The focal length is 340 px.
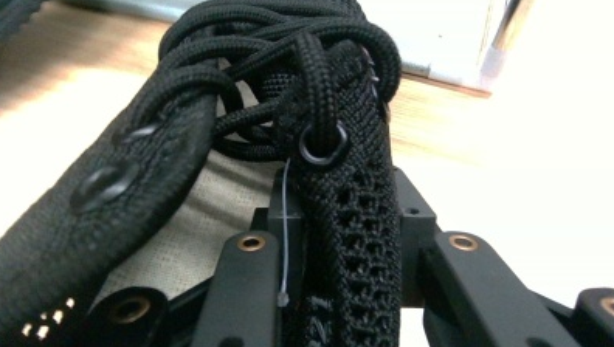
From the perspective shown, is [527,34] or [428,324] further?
[527,34]

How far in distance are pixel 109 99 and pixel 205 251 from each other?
12.3 centimetres

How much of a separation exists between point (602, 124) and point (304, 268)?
0.583 ft

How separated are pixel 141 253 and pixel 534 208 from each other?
16.9 cm

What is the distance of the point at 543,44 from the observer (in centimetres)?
20.0

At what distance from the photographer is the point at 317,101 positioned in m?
0.069

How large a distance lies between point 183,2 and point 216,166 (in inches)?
6.03

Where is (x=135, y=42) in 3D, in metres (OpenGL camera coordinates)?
(-0.117, 0.090, -0.228)

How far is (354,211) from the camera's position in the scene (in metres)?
0.071

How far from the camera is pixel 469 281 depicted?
0.062 meters

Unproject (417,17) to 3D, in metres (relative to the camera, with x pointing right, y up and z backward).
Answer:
(0.072, 0.101, -0.216)

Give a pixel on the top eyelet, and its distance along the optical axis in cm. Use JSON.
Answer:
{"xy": [320, 147], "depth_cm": 7.2}

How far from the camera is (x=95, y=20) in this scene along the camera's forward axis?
0.246 metres

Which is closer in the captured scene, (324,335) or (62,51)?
(324,335)

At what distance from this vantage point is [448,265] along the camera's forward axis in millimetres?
67

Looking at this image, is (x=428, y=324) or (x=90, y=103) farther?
(x=90, y=103)

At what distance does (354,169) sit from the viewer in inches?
2.87

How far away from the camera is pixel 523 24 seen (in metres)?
0.155
